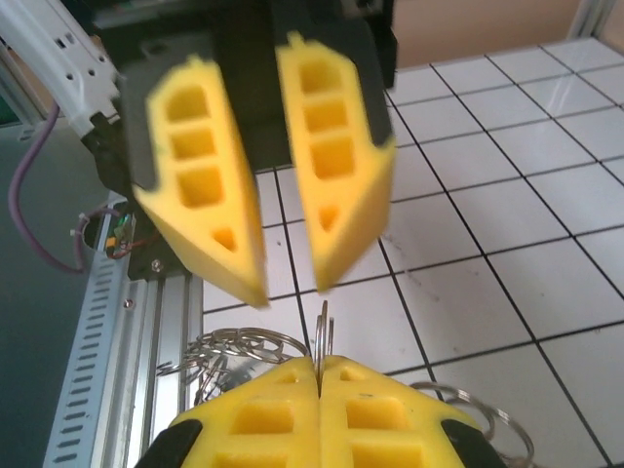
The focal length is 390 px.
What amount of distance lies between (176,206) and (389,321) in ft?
1.01

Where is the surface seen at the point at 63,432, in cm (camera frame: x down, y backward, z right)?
(16.7, -32.7, -21.2)

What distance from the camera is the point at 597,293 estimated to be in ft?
1.19

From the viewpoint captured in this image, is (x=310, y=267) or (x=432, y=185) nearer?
(x=310, y=267)

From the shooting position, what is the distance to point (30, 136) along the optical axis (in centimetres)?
63.1

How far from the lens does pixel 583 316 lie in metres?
0.35

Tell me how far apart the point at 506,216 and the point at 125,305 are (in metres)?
0.43

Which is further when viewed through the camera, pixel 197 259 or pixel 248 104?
pixel 248 104

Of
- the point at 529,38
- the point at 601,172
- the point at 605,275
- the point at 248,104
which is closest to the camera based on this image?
the point at 248,104

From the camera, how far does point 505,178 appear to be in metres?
0.47

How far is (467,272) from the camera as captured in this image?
392 millimetres

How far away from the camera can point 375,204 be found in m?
0.10

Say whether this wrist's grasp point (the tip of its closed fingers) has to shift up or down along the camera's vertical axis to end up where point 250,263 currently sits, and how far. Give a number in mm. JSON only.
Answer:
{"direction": "up", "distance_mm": 29}

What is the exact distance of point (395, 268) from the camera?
0.40 metres

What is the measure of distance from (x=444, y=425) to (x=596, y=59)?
2.608 ft

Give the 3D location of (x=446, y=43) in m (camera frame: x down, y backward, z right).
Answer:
(-0.354, -0.694, 0.244)

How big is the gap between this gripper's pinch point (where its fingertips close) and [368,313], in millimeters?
288

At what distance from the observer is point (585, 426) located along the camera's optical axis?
29.5 cm

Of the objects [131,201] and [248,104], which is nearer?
[248,104]

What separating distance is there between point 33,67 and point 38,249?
0.16 metres

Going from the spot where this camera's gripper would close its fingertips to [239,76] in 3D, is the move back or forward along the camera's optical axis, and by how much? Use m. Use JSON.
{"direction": "forward", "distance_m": 0.035}

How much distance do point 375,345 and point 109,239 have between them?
0.33m

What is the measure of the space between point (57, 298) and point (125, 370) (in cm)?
13.4

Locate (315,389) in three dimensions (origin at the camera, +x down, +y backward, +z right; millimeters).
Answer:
(29, -74, 1)

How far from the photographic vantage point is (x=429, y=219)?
0.44m

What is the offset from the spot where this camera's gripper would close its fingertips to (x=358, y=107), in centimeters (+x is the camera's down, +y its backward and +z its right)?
(-6.7, -0.3, 1.0)

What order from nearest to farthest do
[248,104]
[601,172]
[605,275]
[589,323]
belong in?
[248,104]
[589,323]
[605,275]
[601,172]
